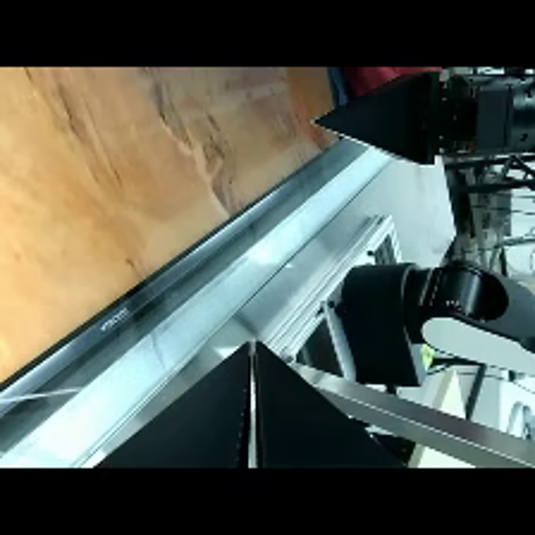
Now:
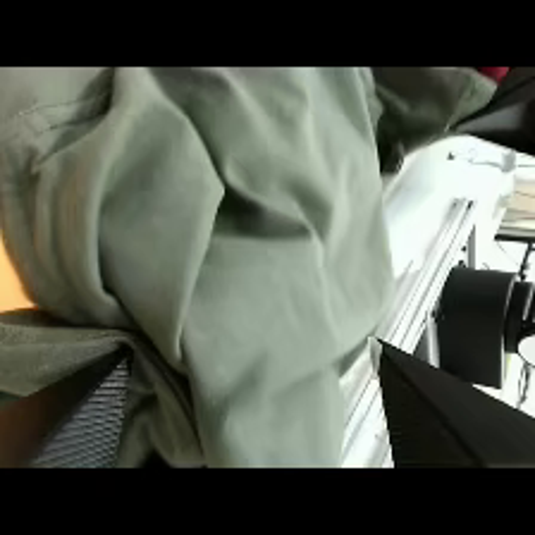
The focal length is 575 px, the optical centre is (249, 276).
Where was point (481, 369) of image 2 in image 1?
[393, 366]
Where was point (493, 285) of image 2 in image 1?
[389, 273]
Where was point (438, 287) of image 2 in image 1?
[335, 281]
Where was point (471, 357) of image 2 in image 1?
[380, 352]
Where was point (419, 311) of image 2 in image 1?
[311, 301]
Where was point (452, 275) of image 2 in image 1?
[352, 273]
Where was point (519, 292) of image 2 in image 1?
[415, 279]
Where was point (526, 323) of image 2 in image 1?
[424, 307]
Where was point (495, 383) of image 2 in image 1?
[413, 382]
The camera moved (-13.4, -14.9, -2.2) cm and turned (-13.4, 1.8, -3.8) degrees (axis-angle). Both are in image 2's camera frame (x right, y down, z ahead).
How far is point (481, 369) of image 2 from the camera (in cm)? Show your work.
Same point in image 1: (393, 366)
Lens distortion: small
Without the rotation = (393, 366) rotated by (13.4, -1.8, 3.8) degrees = (371, 239)
Disparity in y = 239 - 369 = -130 px
Pixels from centre = 239 - 276 = -37 px
Depth = (focal length × move down - pixels from centre × move ahead) / disparity = (575 × (-14.9) - (-37) × (-2.2)) / (-130) = (-8567.5 - 81.4) / (-130) = -8648.9 / (-130) = 66.5 cm
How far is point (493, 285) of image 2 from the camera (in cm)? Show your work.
Same point in image 1: (389, 273)
Lens distortion: small
Without the rotation = (389, 273) rotated by (13.4, -1.8, 3.8) degrees = (378, 145)
Disparity in y = 145 - 285 = -140 px
Pixels from centre = 145 - 276 = -131 px
Depth = (focal length × move down - pixels from centre × move ahead) / disparity = (575 × (-14.9) - (-131) × (-2.2)) / (-140) = (-8567.5 - 288.2) / (-140) = -8855.7 / (-140) = 63.3 cm
